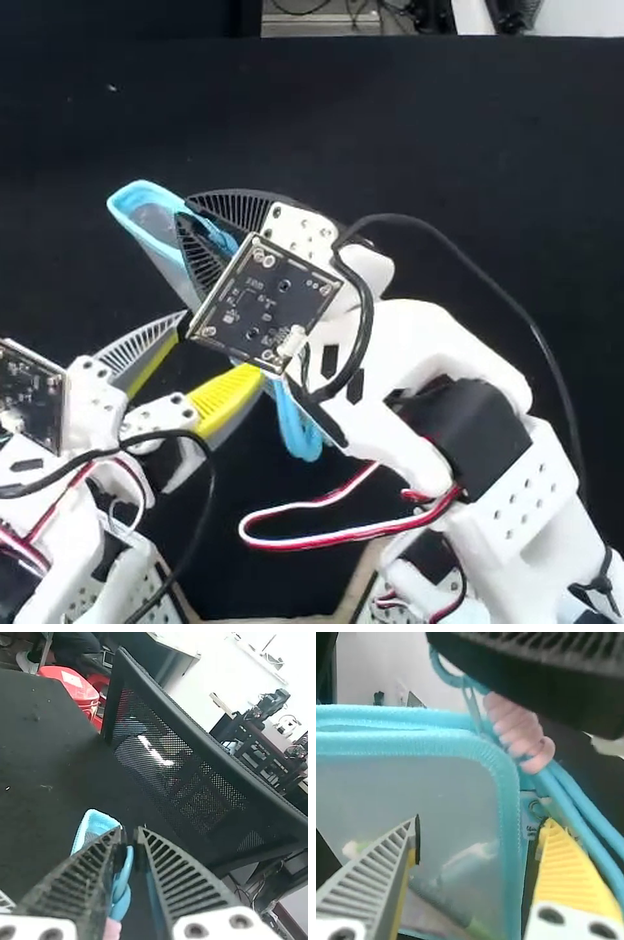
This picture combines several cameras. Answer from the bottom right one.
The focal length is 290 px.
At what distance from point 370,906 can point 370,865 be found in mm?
20

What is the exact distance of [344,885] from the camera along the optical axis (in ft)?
0.32

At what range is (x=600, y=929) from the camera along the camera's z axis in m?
0.07

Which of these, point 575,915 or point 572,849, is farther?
point 572,849

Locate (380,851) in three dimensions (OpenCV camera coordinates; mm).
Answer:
(-37, 27, 118)

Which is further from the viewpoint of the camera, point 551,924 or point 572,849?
point 572,849

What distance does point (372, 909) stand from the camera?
3.60 inches

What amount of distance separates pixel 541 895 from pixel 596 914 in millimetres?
16

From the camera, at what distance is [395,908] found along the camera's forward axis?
4.16 inches

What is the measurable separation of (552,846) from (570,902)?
0.087 feet

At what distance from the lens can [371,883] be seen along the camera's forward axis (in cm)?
10.0

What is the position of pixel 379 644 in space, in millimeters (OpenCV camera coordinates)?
(-446, -695, 1408)

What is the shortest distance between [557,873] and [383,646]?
157.5cm

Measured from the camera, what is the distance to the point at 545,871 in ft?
0.32

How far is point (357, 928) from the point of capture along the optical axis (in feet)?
0.25

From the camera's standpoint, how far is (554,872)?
9.6 centimetres

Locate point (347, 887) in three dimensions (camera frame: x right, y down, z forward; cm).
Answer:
(-4.1, 3.4, 9.8)

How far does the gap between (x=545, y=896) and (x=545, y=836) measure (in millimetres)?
32

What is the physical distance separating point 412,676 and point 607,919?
156.9cm

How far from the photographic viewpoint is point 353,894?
0.309 feet
